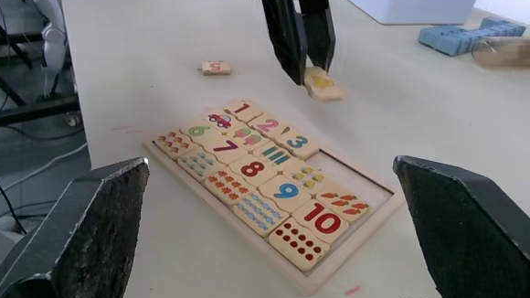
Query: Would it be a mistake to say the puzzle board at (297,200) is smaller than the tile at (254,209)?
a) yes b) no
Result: a)
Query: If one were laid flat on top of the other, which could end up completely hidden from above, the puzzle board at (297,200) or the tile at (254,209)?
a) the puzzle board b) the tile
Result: b)
